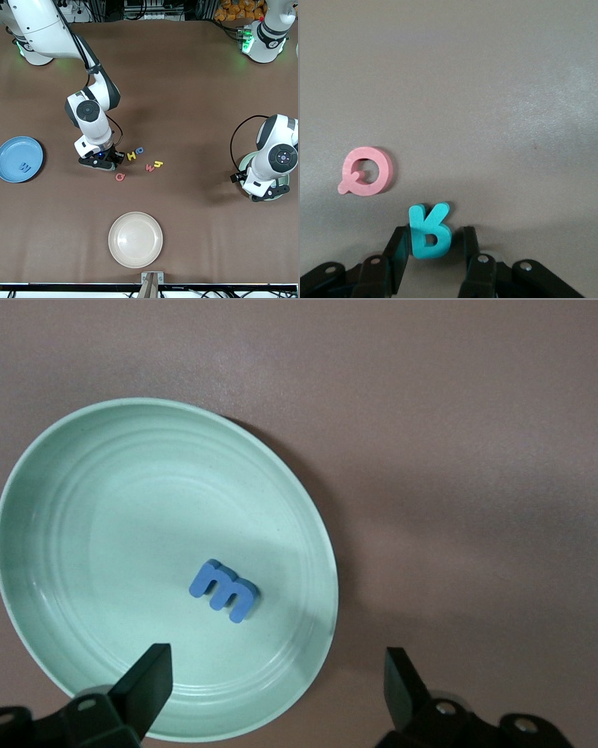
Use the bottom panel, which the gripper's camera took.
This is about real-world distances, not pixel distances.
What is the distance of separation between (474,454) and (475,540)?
1.81 inches

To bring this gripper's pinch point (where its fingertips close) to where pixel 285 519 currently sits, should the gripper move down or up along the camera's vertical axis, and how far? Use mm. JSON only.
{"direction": "up", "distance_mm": 67}

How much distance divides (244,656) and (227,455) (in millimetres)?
122

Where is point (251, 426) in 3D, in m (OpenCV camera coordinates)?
(-0.028, -0.055, 0.198)

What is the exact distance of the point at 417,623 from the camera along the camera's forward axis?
210 mm

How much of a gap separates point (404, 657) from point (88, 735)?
10.5 centimetres

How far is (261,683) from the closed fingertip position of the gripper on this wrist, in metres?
0.065

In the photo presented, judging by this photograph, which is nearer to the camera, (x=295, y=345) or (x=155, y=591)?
(x=295, y=345)

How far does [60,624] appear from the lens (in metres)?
0.230

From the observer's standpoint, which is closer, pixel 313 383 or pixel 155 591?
pixel 313 383

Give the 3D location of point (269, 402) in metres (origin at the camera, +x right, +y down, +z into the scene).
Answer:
(-0.017, -0.067, 0.193)

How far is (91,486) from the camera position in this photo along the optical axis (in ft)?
0.697

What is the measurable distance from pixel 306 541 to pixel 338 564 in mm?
27

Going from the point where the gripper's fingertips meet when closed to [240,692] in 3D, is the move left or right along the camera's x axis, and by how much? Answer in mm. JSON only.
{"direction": "left", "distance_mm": 28}

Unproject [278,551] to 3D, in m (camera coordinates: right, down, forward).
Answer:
(-0.013, 0.013, 0.206)

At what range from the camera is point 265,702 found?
0.696 ft

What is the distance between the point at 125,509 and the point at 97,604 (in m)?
0.068

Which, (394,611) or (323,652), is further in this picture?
(394,611)

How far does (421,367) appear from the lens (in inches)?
7.09

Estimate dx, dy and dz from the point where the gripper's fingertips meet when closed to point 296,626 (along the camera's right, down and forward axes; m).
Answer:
(0.007, -0.005, 0.046)

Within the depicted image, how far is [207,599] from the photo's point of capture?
22.0cm

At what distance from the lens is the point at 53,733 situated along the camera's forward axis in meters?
0.099

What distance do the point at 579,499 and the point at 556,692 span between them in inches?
4.46

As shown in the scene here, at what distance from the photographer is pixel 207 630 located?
0.737 feet

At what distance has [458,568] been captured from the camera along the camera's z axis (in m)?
0.200
